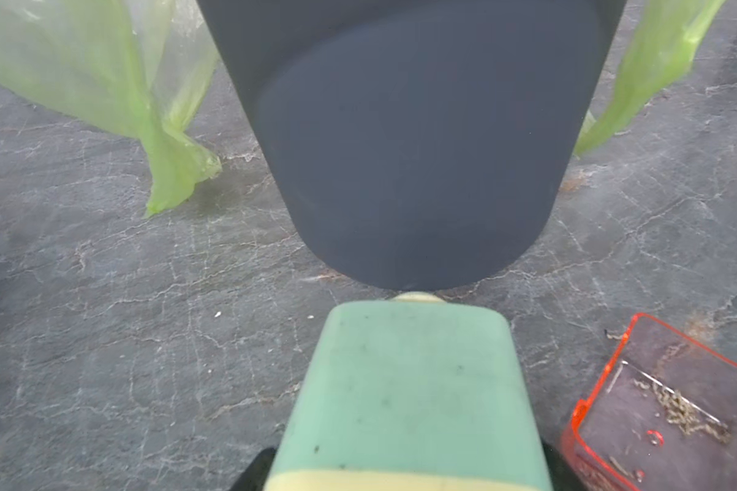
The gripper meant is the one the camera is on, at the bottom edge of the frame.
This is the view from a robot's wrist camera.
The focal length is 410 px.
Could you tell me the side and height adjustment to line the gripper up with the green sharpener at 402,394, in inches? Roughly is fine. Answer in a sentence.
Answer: To point right at the green sharpener at 402,394, I need to shift 0 in left and 1 in up.
